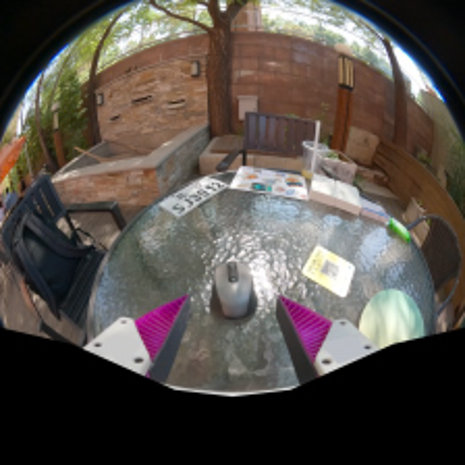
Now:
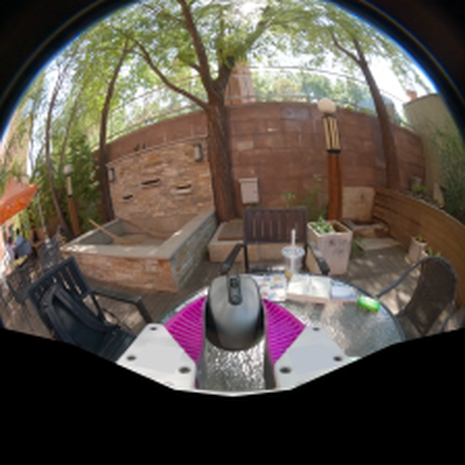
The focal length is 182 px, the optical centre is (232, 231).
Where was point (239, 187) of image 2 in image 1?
[237, 104]
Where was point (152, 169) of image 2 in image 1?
[144, 87]
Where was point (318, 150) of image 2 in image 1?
[326, 85]
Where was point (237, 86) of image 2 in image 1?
[246, 19]
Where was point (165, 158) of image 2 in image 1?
[158, 76]
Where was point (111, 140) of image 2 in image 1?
[102, 69]
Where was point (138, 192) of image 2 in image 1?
[126, 110]
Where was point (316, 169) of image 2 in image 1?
[322, 101]
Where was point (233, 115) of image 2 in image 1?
[238, 39]
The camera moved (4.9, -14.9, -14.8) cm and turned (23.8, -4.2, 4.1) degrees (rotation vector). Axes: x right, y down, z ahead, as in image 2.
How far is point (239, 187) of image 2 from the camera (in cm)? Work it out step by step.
Same point in image 1: (237, 104)
Lens distortion: too large to triangulate
Estimated depth ≈ 344.5 cm
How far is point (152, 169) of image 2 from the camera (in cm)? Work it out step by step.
Same point in image 1: (144, 87)
Lens distortion: too large to triangulate
Estimated depth ≈ 332.8 cm
